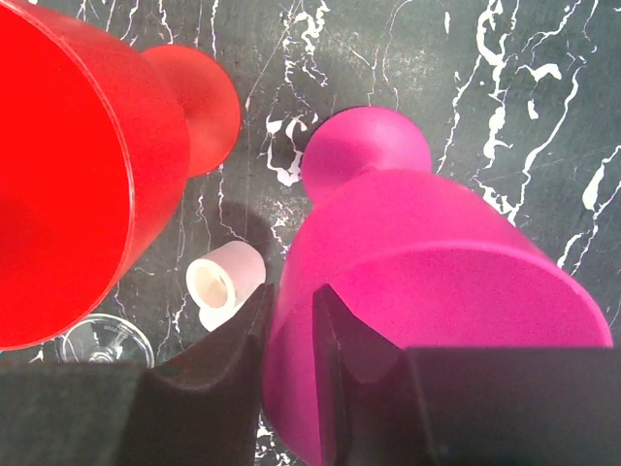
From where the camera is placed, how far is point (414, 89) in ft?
0.78

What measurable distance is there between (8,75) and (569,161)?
0.898ft

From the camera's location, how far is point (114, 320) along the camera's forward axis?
0.29m

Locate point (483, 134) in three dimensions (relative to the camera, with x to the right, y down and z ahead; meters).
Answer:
(0.100, -0.057, 0.245)

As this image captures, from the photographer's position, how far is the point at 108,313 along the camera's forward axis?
0.956 feet

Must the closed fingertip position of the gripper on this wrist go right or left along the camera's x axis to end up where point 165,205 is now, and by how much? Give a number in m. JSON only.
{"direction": "left", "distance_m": 0.033}

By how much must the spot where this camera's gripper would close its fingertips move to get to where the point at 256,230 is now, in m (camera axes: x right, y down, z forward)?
(-0.028, -0.022, 0.119)

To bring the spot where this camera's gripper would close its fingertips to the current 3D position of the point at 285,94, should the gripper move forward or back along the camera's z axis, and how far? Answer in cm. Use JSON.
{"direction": "forward", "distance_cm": 9.0}

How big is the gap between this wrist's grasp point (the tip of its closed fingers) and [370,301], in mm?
37

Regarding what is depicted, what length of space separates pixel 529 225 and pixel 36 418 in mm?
283

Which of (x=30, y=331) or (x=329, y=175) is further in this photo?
(x=329, y=175)

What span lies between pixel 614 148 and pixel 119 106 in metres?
0.27

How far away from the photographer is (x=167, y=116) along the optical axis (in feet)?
0.39

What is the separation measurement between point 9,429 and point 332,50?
9.20 inches

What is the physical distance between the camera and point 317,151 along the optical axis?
24.5 cm

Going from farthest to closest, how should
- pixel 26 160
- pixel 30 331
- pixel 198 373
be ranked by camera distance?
pixel 26 160 → pixel 30 331 → pixel 198 373

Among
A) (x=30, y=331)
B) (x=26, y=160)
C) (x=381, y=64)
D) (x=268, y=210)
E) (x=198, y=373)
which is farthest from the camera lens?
(x=268, y=210)

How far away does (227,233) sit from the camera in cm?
26.9

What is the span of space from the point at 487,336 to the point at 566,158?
168 millimetres

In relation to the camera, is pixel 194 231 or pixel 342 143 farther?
pixel 194 231

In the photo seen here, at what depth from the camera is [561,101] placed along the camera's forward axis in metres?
0.24

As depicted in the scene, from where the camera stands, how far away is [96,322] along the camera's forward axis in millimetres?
293

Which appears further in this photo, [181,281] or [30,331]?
[181,281]

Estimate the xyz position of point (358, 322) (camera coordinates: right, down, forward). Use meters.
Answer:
(0.012, 0.022, 0.102)

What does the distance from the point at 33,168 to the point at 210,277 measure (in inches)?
4.15

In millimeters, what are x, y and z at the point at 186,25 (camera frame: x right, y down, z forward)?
(-67, -113, 227)

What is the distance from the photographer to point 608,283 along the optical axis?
278 mm
